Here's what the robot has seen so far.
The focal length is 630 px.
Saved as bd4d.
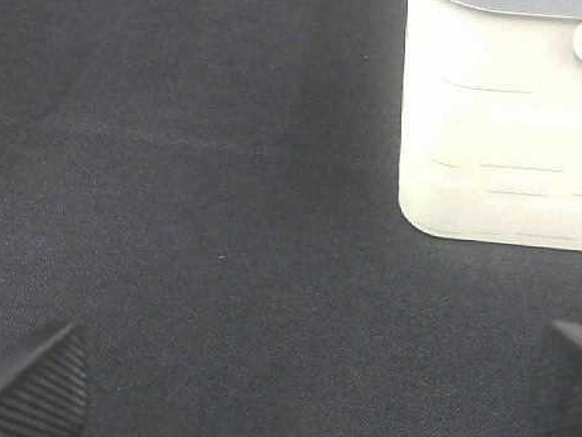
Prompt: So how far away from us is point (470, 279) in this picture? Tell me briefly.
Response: The depth is 41.3 centimetres.

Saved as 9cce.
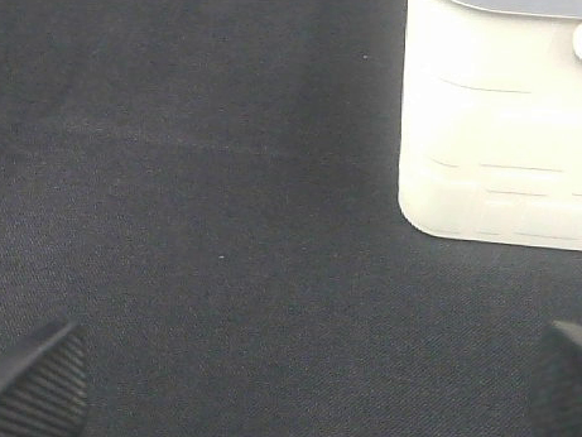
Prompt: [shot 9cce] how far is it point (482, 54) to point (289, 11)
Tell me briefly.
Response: Looks like 32.4 centimetres.

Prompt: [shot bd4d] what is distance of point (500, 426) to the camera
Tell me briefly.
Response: It's roughly 35.5 centimetres from the lens.

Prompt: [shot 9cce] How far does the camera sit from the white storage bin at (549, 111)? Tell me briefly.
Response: The white storage bin at (549, 111) sits about 33.2 centimetres away.

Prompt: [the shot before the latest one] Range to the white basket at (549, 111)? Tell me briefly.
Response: Roughly 33.2 centimetres from the viewpoint.

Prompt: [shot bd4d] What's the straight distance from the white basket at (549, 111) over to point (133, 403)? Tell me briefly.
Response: 28.1 centimetres or so.

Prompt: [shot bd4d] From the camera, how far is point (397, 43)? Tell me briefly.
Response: Estimated at 56.5 centimetres.

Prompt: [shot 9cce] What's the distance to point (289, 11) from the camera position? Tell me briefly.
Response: About 59.7 centimetres.

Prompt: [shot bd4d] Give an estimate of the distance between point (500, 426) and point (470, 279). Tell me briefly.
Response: Close to 9.6 centimetres.

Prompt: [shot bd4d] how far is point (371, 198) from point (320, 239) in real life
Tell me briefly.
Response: My estimate is 5.2 centimetres.

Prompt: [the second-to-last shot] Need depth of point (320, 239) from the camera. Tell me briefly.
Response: It's 43.5 centimetres away.

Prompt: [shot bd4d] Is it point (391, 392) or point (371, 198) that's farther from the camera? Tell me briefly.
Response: I'd go with point (371, 198).

